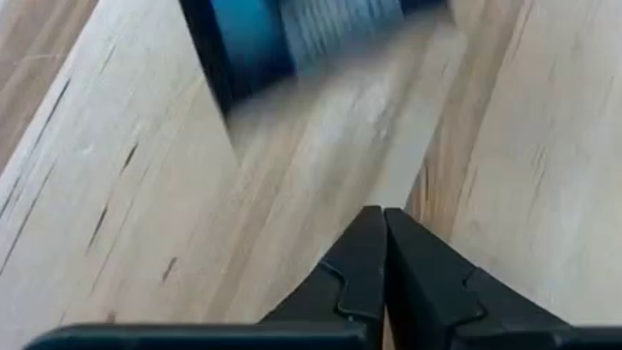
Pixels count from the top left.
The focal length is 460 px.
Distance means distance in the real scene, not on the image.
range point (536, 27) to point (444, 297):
7 cm
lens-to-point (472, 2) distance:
10 cm
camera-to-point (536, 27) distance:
10 cm
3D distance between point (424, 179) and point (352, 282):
4 cm
